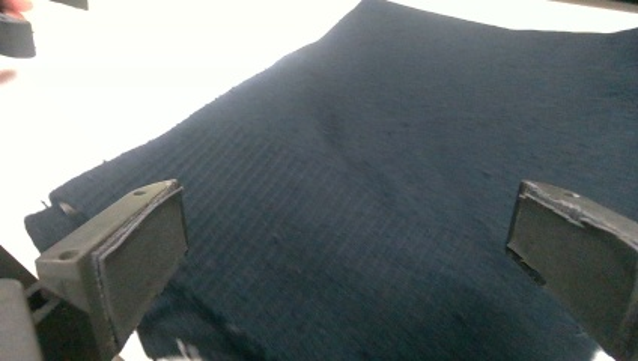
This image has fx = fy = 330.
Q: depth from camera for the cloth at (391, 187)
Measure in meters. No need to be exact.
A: 0.18 m
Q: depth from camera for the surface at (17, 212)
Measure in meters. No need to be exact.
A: 0.18 m
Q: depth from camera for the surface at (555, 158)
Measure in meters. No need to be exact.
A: 0.20 m
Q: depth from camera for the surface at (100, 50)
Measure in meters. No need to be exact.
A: 0.31 m
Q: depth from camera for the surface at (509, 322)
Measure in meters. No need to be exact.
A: 0.13 m
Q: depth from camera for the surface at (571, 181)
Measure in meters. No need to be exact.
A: 0.19 m
